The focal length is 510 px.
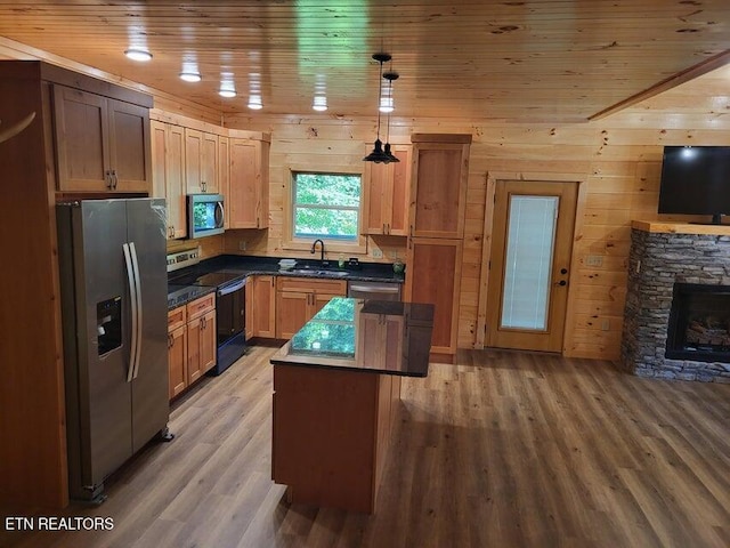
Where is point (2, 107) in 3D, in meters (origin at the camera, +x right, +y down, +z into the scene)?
(-1.80, -0.82, 2.52)

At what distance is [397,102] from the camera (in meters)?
4.79

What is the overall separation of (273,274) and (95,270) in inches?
114

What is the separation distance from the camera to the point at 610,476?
132 inches

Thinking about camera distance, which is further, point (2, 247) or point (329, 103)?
point (329, 103)

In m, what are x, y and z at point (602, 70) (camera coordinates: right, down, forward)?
(1.54, -1.32, 3.28)

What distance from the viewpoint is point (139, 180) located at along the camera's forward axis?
3322 millimetres

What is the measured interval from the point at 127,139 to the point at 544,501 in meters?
3.37

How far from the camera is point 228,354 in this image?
200 inches

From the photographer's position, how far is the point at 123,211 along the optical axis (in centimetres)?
296

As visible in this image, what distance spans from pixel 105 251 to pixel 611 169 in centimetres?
499

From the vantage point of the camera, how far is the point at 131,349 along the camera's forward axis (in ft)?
10.1

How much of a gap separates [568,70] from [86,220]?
303 centimetres

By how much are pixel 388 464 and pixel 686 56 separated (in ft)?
10.1

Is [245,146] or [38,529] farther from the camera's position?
[245,146]

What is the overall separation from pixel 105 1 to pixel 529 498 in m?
3.47

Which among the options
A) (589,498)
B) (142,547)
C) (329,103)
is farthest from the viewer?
(329,103)

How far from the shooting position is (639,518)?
2900 millimetres

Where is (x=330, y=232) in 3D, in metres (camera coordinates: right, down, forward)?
(-0.42, -0.50, 6.15)

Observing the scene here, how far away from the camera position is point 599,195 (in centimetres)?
555

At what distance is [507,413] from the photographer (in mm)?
4285

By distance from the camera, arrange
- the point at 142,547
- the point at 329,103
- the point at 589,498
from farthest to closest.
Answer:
the point at 329,103 → the point at 589,498 → the point at 142,547

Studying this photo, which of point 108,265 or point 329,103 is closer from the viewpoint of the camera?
point 108,265
